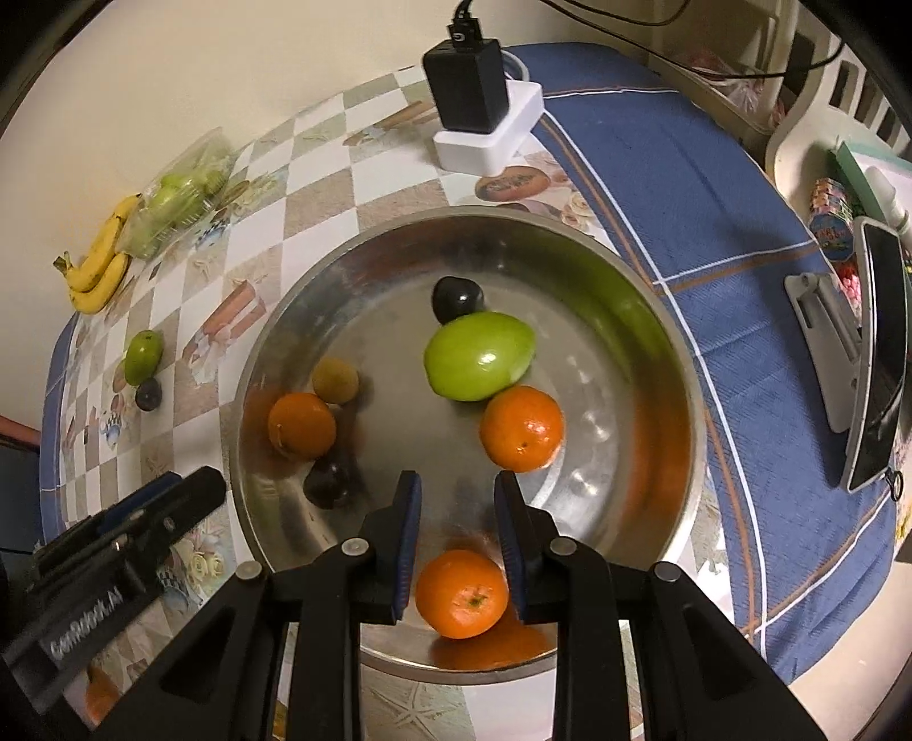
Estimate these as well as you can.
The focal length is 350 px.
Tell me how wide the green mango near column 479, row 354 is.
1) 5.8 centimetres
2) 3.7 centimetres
2) 3.7 centimetres
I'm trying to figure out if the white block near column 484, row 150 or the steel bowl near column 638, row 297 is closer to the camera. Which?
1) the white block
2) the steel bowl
2) the steel bowl
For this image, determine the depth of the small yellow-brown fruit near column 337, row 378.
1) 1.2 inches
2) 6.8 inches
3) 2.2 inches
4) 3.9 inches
2) 6.8 inches
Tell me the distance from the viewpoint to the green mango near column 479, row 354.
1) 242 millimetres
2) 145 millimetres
2) 145 millimetres
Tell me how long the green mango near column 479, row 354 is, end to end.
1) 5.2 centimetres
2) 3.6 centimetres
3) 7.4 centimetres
1) 5.2 centimetres
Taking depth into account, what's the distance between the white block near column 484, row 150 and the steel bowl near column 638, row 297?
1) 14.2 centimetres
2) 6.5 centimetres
1) 14.2 centimetres
